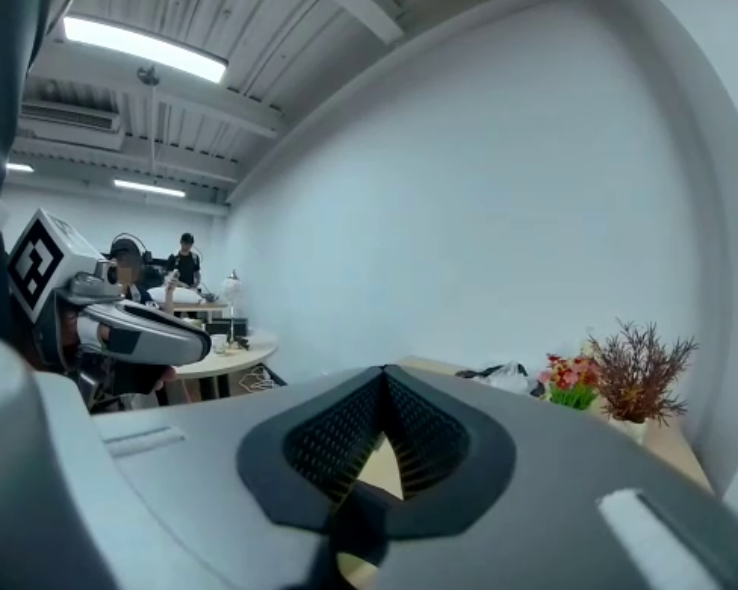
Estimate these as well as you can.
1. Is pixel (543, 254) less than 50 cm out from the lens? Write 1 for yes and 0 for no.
0
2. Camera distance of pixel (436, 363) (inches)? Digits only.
39.3
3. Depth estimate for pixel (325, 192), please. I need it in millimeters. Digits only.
1592
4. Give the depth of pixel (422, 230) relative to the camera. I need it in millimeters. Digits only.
1051
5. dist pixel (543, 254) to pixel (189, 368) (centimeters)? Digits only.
142.7
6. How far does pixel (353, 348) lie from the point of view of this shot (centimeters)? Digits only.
145.6
